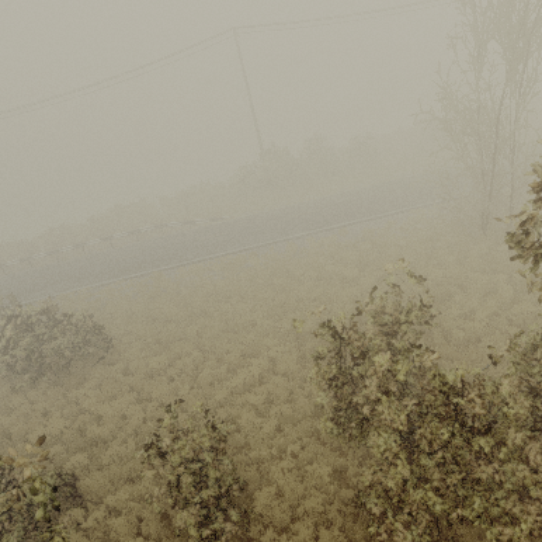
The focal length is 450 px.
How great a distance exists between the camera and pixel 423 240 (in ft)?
65.9

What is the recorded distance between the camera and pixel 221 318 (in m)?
18.6

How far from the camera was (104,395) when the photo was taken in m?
14.8

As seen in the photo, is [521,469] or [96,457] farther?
[96,457]

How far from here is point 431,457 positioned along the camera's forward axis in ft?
22.4

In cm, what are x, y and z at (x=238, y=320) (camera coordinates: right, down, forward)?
(-131, 205, 1817)

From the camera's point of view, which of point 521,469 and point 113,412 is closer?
point 521,469

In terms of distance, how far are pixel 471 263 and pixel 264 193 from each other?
907 inches

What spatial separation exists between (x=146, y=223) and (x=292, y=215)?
13901 mm

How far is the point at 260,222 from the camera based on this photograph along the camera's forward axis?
29865 mm

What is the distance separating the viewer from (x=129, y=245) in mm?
32971

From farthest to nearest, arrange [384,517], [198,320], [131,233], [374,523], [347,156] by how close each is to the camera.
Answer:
[347,156] > [131,233] > [198,320] > [384,517] > [374,523]

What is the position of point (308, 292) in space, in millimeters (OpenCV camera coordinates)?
(1567, 934, 18537)

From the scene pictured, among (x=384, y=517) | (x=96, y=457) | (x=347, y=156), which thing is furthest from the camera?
(x=347, y=156)

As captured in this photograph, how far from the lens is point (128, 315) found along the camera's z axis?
21032 mm

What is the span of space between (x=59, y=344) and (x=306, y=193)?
22618 millimetres

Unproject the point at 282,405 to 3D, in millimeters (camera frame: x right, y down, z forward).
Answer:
(337, 3639, 11891)

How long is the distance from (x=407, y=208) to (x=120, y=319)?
16609mm
